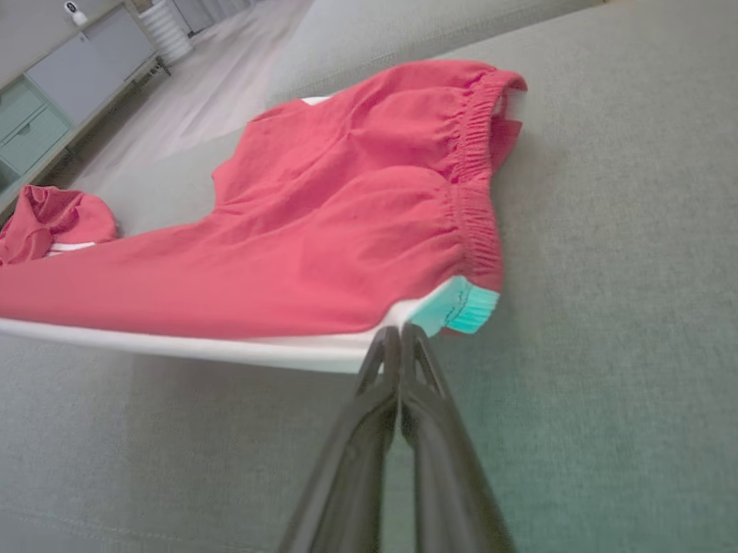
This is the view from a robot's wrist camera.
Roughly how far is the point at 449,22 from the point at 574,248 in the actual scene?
510 mm

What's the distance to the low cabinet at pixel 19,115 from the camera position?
1984 mm

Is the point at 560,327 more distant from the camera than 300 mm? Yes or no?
No

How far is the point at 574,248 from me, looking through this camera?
193 mm

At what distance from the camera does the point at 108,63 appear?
2492 mm

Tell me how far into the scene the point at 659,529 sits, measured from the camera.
125 mm

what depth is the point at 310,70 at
655 mm

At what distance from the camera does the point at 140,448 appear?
252 mm

